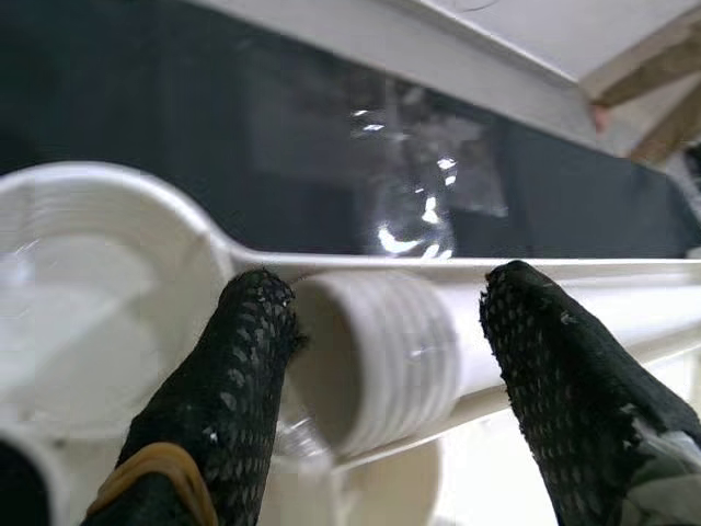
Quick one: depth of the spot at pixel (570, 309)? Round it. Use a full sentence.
From the viewpoint of this photo, the spot at pixel (570, 309) is 8 centimeters away.

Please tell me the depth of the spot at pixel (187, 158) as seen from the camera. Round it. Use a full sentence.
Looking through the camera, the spot at pixel (187, 158) is about 16 centimeters away.

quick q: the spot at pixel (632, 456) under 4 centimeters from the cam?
Nope.

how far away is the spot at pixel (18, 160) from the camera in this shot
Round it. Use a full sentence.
From the viewpoint of this photo, the spot at pixel (18, 160) is 12 centimeters away.

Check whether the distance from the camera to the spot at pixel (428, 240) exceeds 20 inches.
Nope.

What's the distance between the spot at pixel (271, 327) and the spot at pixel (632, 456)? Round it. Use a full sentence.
Measured in 3D, the distance from the spot at pixel (271, 327) to the spot at pixel (632, 456) is 6 centimeters.

